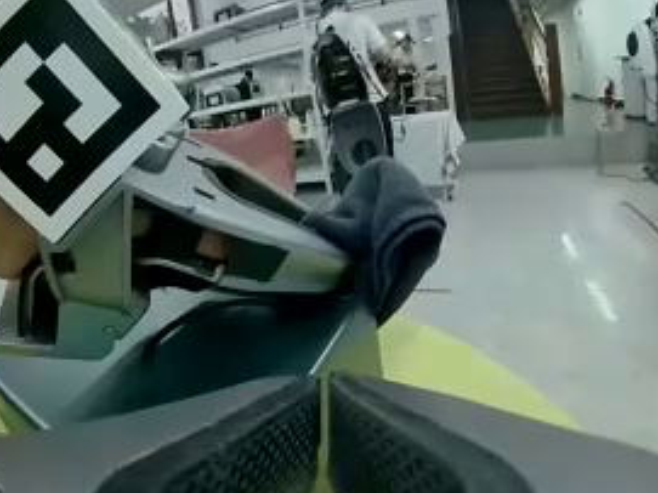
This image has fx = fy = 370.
Estimate depth: the box. Answer: 17.6 cm
Give your best guess for how wide the cloth is. Answer: 6.8 cm
Between the box located at (168,358) and the cloth located at (396,224), how far is it? Answer: 13.9 cm
